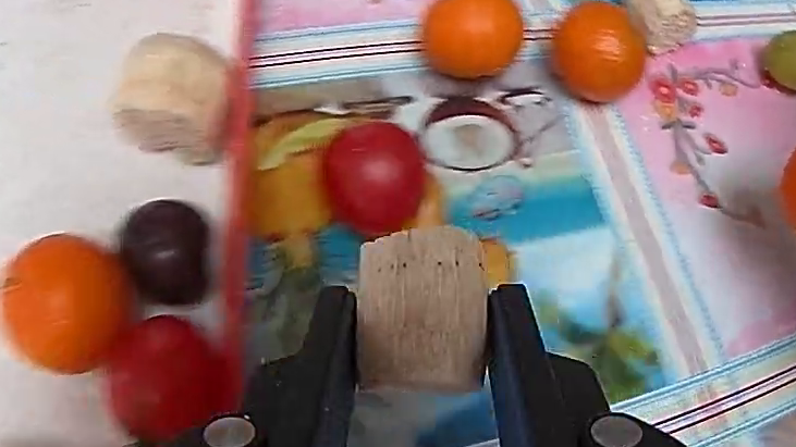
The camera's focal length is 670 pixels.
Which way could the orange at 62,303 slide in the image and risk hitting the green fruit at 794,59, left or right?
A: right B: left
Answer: A
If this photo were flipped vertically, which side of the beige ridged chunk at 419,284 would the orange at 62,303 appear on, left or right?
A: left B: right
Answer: A
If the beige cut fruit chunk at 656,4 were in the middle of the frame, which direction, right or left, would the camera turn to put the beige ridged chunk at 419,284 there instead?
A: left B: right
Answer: A
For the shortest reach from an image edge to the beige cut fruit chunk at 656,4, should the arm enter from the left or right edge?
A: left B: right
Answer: B
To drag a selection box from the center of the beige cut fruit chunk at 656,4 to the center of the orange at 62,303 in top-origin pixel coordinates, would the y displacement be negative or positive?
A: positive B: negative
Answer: A
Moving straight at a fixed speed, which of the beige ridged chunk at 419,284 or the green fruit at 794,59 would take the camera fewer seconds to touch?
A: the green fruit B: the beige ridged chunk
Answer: B
